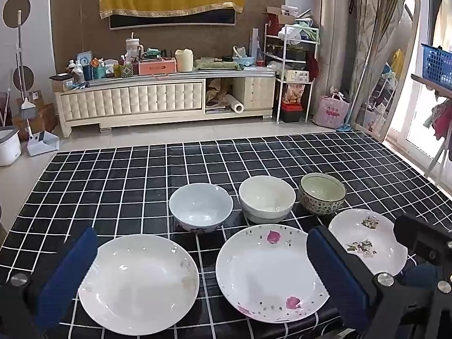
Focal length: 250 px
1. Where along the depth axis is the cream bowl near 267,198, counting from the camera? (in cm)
roughly 46.5 centimetres
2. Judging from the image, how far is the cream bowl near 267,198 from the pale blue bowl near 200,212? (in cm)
roughly 13.4 centimetres
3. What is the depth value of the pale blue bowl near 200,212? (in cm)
roughly 43.7 centimetres
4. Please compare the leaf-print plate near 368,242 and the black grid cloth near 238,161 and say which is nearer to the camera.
the leaf-print plate
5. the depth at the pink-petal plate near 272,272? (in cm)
roughly 33.2 centimetres
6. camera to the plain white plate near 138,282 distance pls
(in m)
roughly 0.315 metres
